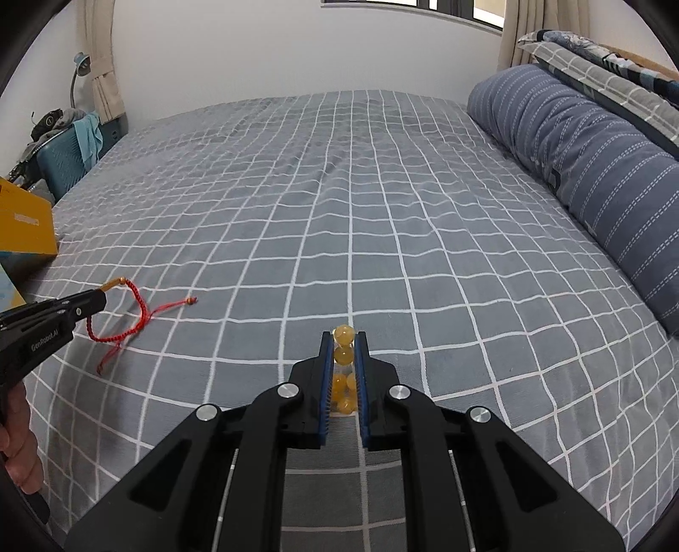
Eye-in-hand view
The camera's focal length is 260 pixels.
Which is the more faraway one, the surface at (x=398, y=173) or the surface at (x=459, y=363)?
The surface at (x=398, y=173)
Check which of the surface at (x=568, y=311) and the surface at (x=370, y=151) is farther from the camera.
The surface at (x=370, y=151)
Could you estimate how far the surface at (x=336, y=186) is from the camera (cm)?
About 37.0 cm
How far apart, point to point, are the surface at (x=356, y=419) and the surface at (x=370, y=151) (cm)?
About 49.5 cm
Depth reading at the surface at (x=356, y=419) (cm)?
About 14.0 cm
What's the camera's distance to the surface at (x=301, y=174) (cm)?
About 40.5 cm
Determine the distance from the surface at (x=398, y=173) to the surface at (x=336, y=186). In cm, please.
About 12.2 cm
